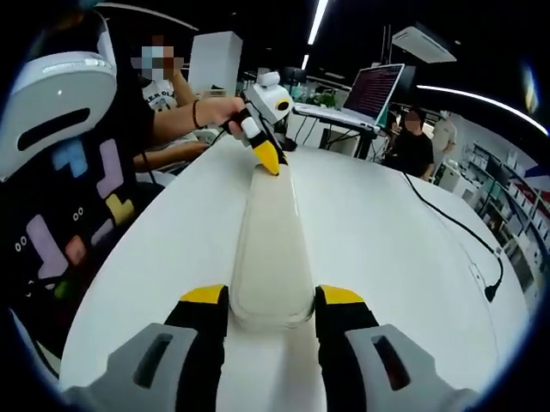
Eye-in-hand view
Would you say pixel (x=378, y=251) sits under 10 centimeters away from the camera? no
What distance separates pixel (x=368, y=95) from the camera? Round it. 49 centimeters
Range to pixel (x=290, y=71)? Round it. 310 centimeters
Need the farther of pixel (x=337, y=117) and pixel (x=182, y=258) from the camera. pixel (x=337, y=117)
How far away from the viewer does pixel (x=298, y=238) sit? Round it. 15 centimeters
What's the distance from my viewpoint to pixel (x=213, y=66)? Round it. 339 centimeters
